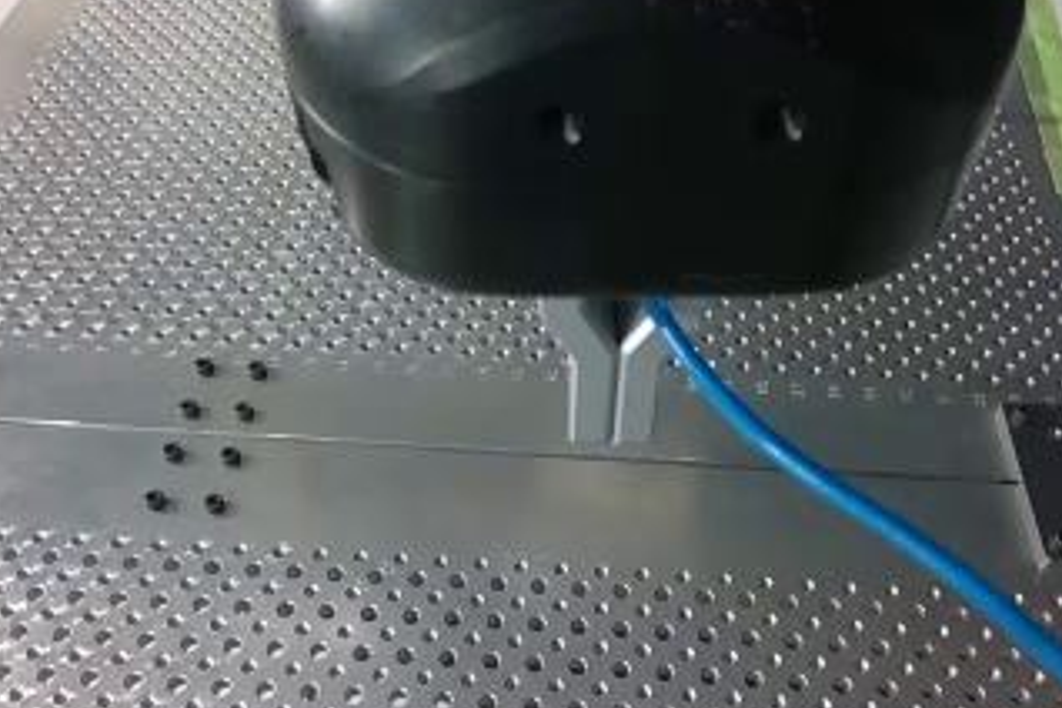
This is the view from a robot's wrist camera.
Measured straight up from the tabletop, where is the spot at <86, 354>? Relative to the tabletop, the height of the spot at <86, 354> is 0 millimetres.
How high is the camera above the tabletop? The lens's height over the tabletop is 441 millimetres.
